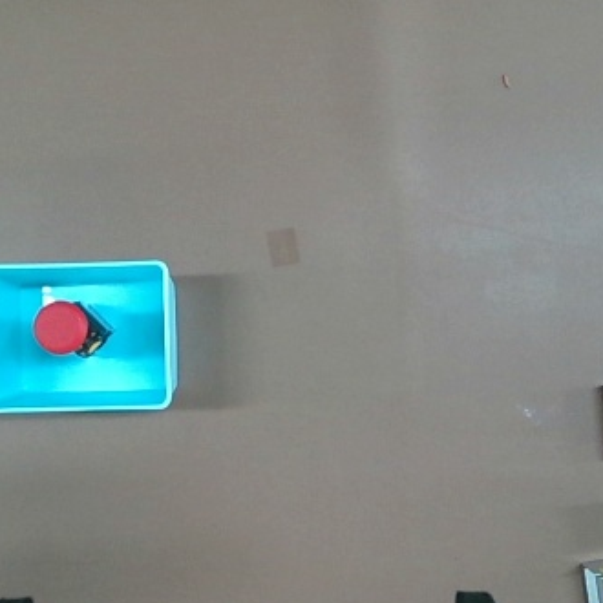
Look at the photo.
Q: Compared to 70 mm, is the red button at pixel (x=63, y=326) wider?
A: No
